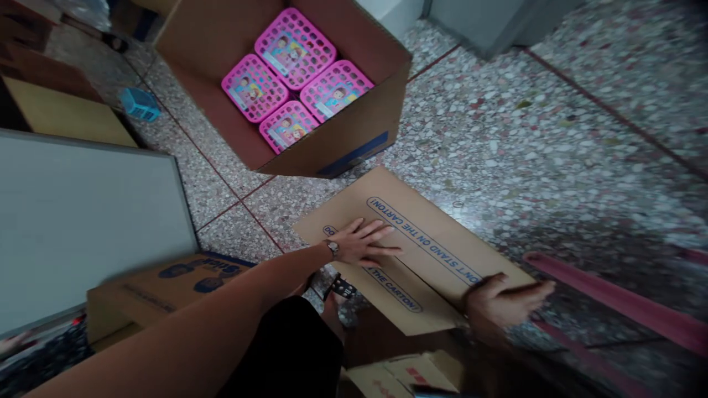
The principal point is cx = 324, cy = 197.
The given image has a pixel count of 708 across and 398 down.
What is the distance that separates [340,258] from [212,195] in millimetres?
912

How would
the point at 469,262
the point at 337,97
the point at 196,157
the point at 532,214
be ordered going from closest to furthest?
the point at 469,262 → the point at 337,97 → the point at 532,214 → the point at 196,157

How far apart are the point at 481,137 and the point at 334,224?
1.934 ft

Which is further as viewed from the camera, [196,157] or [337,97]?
[196,157]

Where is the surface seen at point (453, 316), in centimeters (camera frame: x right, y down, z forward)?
(25.8, 31.5, 34.8)

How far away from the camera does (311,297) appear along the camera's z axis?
2.773 ft

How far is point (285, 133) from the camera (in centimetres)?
42.8

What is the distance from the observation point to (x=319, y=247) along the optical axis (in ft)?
1.15

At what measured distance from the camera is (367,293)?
0.41 m

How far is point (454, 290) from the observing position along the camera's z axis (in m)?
0.34

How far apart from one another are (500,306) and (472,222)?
0.37m

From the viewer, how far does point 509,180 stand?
535 millimetres

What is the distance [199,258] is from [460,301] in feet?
3.79

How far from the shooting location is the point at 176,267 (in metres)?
0.85

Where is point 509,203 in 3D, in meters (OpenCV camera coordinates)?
(0.580, 0.024, 0.545)

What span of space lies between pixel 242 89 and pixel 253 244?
0.88 metres

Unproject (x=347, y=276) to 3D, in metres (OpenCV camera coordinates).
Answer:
(0.056, 0.255, 0.423)

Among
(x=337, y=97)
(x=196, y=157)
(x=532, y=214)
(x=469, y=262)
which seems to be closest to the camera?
(x=469, y=262)

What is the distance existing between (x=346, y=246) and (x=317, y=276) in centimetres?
55.1

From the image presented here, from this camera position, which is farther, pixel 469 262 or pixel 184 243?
pixel 184 243

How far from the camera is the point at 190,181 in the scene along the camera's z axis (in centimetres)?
101.8

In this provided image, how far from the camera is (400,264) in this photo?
1.206 feet
